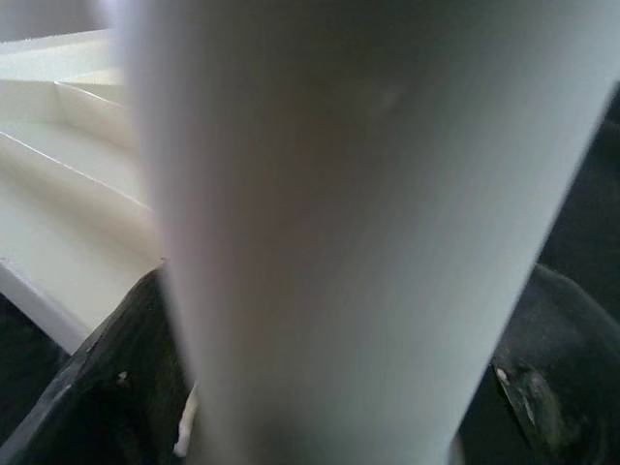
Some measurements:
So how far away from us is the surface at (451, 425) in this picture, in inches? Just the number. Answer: 2.6
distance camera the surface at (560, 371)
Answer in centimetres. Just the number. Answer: 6.1
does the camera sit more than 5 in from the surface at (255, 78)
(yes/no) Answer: No.
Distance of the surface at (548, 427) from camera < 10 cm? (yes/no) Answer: Yes.
